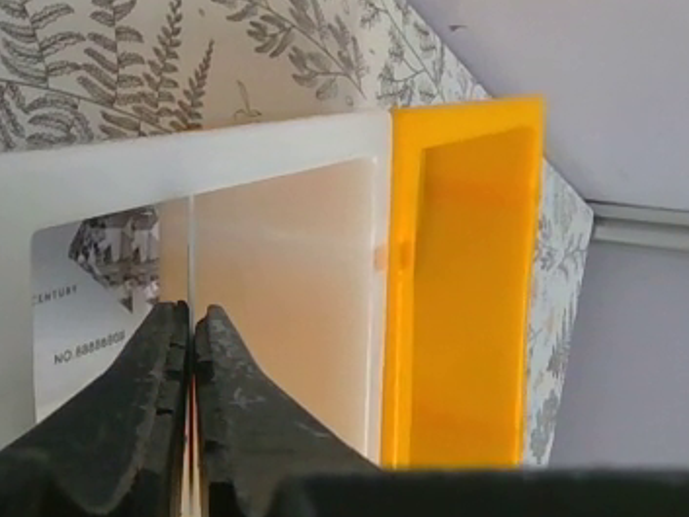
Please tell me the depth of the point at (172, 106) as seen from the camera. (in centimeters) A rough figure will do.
Around 24 cm
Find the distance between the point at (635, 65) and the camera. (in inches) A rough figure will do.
Around 17 in
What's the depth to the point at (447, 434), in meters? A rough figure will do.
Around 0.33 m
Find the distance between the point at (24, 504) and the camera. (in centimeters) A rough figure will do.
Around 3 cm
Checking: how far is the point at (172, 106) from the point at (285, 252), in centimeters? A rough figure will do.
Around 7 cm
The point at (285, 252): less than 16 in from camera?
Yes
